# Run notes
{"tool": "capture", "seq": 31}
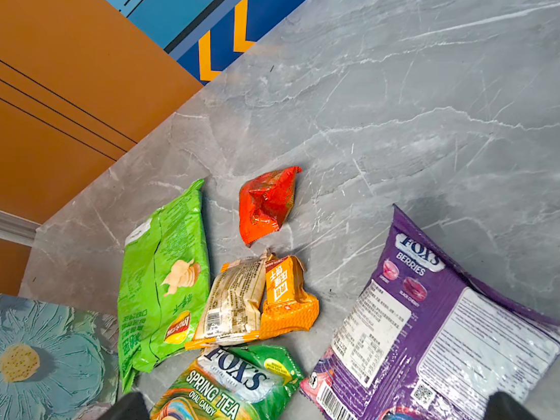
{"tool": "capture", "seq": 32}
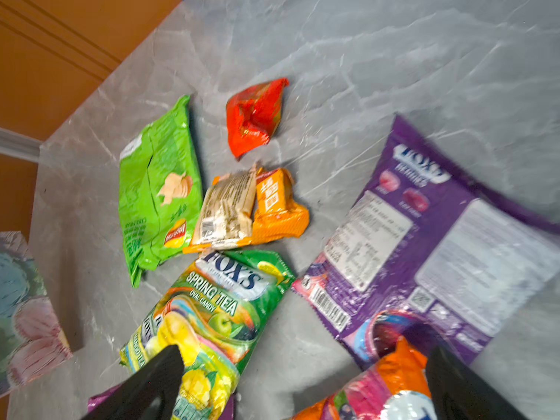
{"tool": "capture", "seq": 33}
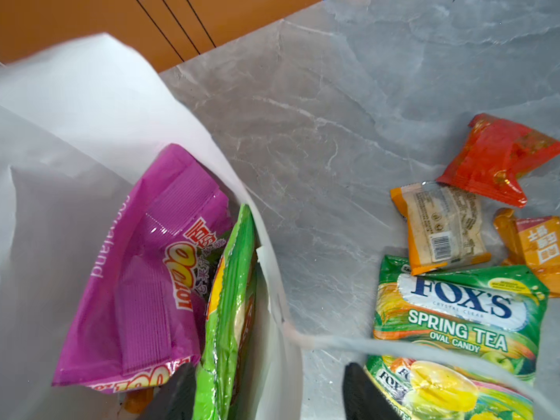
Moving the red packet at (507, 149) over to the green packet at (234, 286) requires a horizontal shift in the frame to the left.
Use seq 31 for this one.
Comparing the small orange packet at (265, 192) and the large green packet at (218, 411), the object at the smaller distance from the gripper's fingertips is the large green packet.
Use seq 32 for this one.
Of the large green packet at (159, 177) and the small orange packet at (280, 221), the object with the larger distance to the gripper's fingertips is the large green packet.
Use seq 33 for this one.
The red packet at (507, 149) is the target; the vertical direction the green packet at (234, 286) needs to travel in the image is up.
